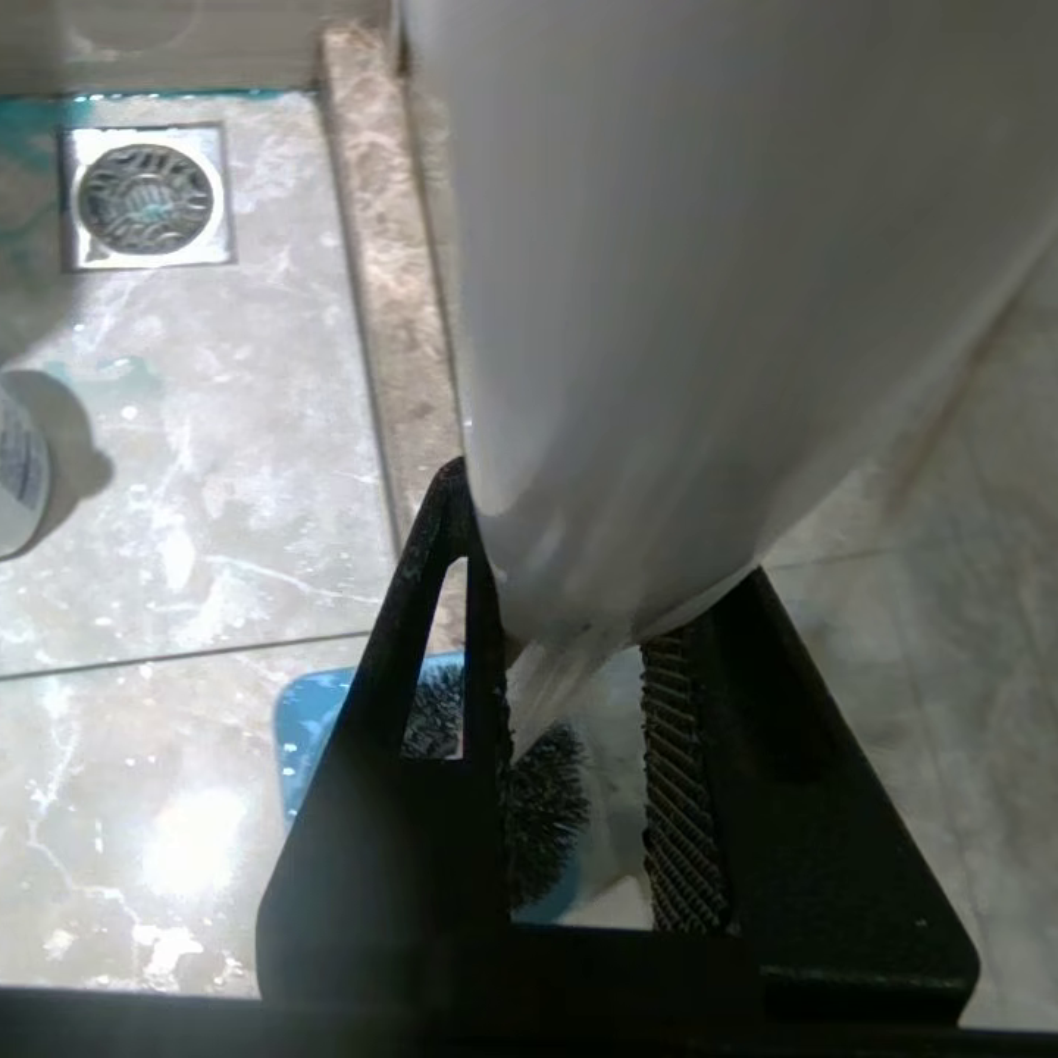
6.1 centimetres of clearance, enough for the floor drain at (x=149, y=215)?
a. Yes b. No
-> b.
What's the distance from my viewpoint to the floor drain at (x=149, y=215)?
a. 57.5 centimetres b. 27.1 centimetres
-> a.
